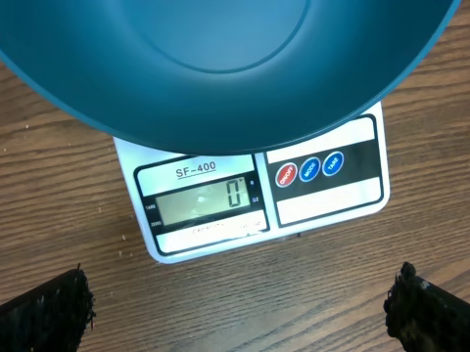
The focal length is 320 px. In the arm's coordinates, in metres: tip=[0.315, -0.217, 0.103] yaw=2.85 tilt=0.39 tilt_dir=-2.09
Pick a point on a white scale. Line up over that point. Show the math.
White scale: pixel (218, 203)
Going straight down, the gripper lands at: (230, 221)
Error right in the picture ≈ -0.006 m
Error up in the picture ≈ 0.011 m
Picture right, in the arm's axes = (cos(yaw), sin(yaw)) = (cos(2.85), sin(2.85)) = (-0.958, 0.287)
Picture up, in the arm's axes = (-sin(yaw), cos(yaw)) = (-0.287, -0.958)
Move = error right · picture right + error up · picture up = -0.006 · (-0.958, 0.287) + 0.011 · (-0.287, -0.958) = (0.003, -0.012) m
Goal = tip + move = (0.315, -0.217) + (0.003, -0.012) = (0.318, -0.229) m
Distance to move = √(0.003² + (-0.012)²) = 0.012 m
Lined up before the move (within 0.02 m)? 0.012 < 0.02, so yes
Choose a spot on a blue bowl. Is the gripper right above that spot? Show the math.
Blue bowl: pixel (210, 77)
Going straight down, the gripper lands at: (230, 221)
Error right in the picture ≈ -0.012 m
Error up in the picture ≈ 0.081 m
Picture right, in the arm's axes = (cos(yaw), sin(yaw)) = (cos(2.85), sin(2.85)) = (-0.958, 0.287)
Picture up, in the arm's axes = (-sin(yaw), cos(yaw)) = (-0.287, -0.958)
Move = error right · picture right + error up · picture up = -0.012 · (-0.958, 0.287) + 0.081 · (-0.287, -0.958) = (-0.012, -0.081) m
Goal = tip + move = (0.315, -0.217) + (-0.012, -0.081) = (0.303, -0.298) m
Distance to move = √((-0.012)² + (-0.081)²) = 0.082 m
Lined up (within 0.02 m)? 0.082 ≥ 0.02, so no
